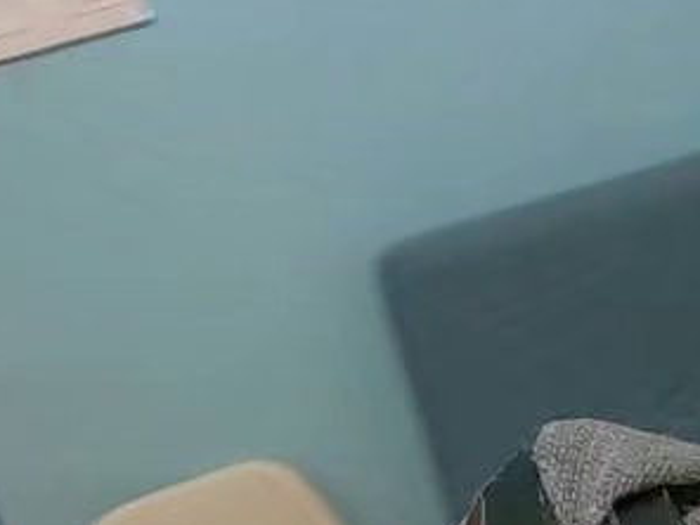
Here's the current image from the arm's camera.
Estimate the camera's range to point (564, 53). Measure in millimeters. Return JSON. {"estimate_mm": 911}
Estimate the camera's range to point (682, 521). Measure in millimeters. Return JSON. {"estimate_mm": 87}
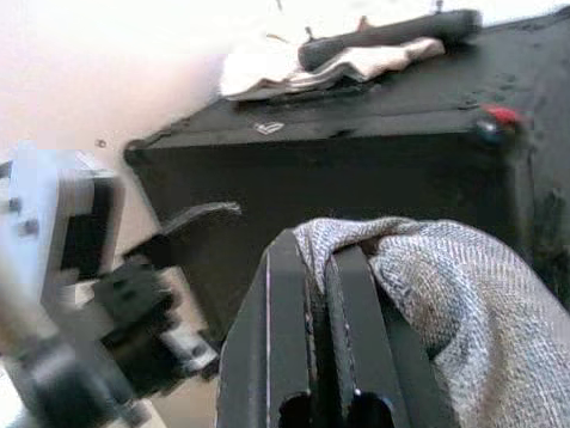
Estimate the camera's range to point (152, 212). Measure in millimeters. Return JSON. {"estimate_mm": 554}
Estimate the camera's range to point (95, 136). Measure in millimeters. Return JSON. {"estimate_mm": 571}
